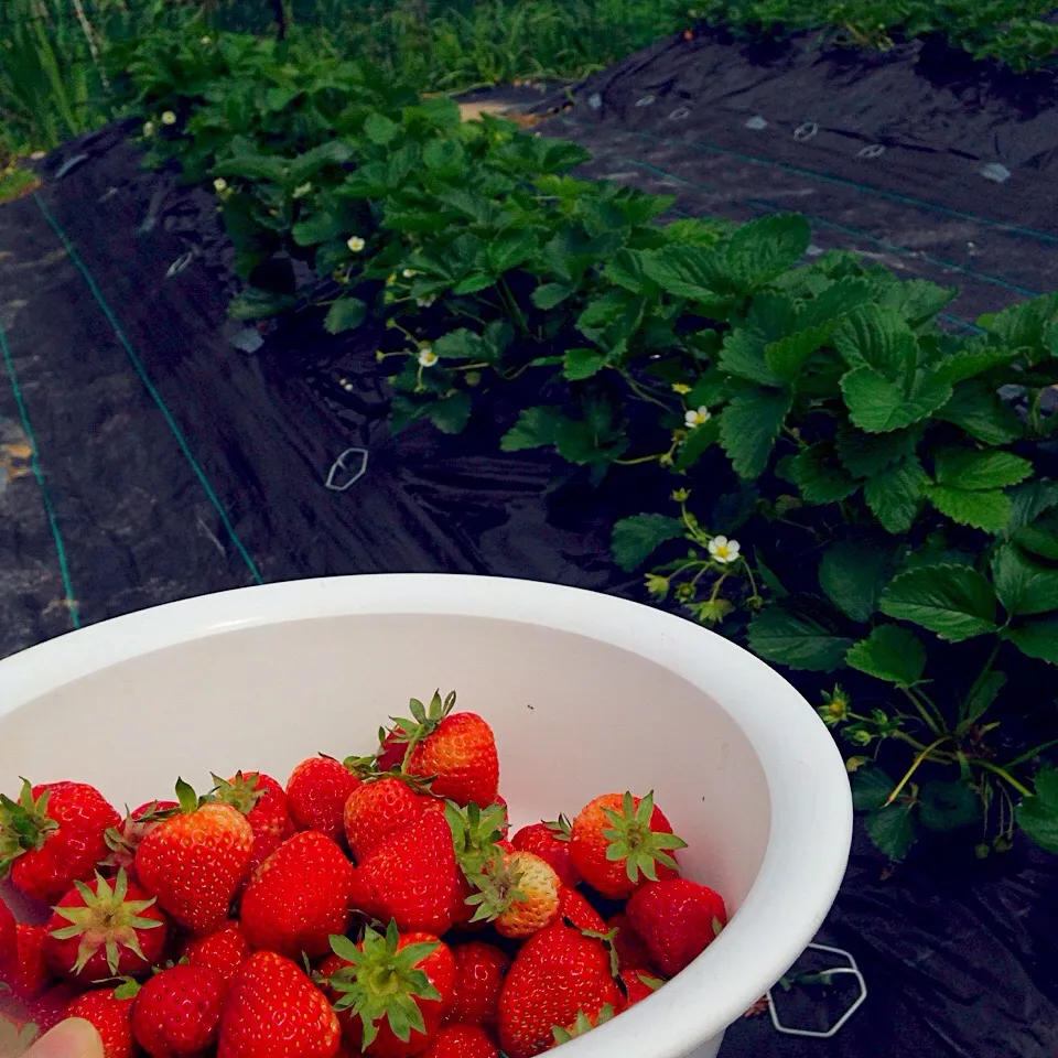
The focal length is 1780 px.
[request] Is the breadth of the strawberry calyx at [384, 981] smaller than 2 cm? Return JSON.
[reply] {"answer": false}
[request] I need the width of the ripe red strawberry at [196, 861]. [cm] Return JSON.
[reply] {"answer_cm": 3.3}
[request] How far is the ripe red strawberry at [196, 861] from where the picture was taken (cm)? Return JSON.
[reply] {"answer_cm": 50.8}
